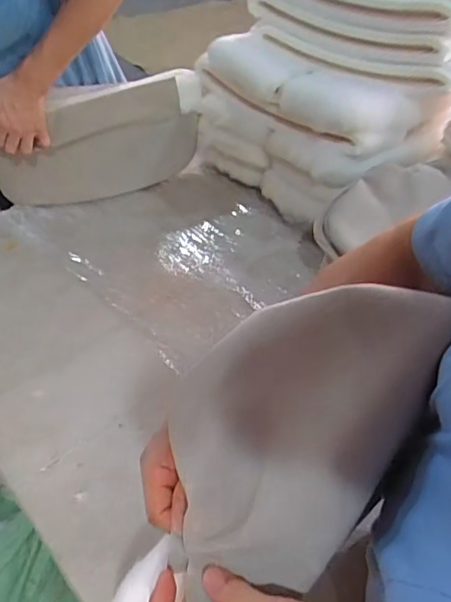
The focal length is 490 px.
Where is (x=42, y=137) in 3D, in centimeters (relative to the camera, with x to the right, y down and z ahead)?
(-34.6, -30.8, 94.7)

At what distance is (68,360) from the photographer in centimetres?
78.6

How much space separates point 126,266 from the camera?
3.172ft

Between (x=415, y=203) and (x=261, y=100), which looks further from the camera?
(x=261, y=100)

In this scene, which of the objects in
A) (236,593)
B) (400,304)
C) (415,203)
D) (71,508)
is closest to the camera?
(236,593)

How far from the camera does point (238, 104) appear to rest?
1.081 m

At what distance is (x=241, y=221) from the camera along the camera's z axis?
1086 mm

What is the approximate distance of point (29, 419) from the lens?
70.6cm

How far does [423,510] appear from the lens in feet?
1.077

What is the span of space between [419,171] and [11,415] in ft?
2.534

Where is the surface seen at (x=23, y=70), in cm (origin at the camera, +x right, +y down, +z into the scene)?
(-35.8, -40.7, 89.2)

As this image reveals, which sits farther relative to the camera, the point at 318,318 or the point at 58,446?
the point at 58,446

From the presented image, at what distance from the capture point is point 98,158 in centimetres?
104.7

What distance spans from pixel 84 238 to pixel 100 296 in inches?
6.86

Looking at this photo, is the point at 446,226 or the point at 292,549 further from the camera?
the point at 446,226

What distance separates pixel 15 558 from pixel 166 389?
0.349 metres

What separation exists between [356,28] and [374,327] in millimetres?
798

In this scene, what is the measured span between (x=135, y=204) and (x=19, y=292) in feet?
1.127

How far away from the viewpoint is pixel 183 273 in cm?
96.3

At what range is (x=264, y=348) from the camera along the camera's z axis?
1.261 feet

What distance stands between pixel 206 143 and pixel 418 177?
0.483m

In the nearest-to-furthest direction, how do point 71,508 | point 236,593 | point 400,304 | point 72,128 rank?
point 236,593, point 400,304, point 71,508, point 72,128

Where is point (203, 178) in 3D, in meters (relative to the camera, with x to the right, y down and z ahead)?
(-0.053, -0.295, 1.207)
